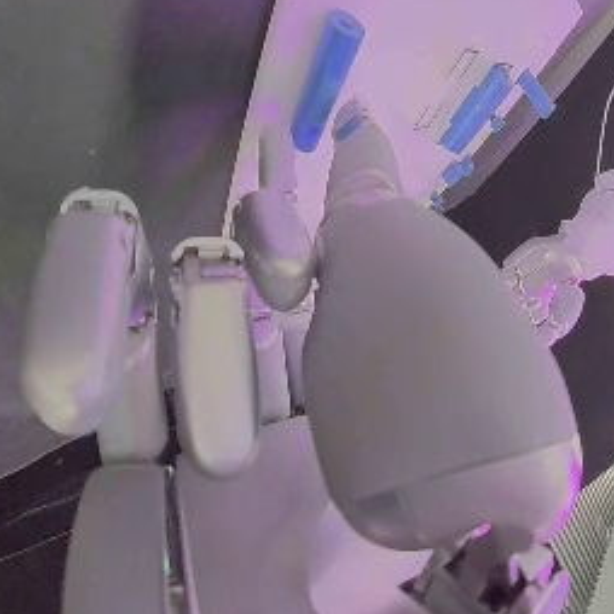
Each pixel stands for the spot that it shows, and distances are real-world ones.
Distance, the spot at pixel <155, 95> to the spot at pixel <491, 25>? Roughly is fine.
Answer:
around 0.19m
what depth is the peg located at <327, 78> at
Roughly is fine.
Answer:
around 0.10m
